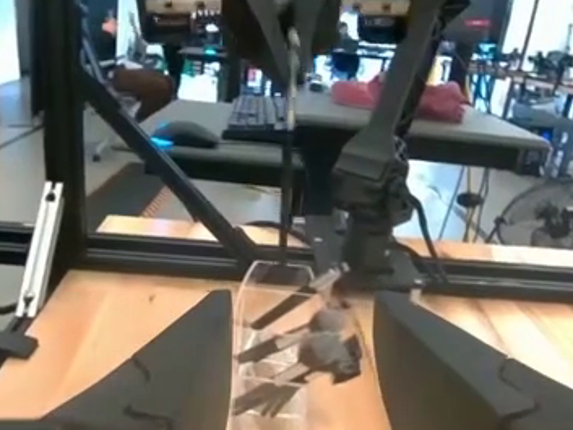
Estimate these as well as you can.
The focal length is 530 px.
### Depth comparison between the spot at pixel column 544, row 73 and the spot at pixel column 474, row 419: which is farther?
The spot at pixel column 544, row 73.

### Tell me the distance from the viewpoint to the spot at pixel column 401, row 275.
Approx. 0.656m.

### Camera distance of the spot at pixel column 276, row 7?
Approx. 0.319m.

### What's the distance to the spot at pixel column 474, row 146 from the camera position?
Approx. 0.985m.

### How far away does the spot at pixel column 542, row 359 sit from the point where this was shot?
Approx. 0.562m.

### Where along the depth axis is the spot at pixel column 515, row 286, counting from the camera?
Approx. 0.687m.

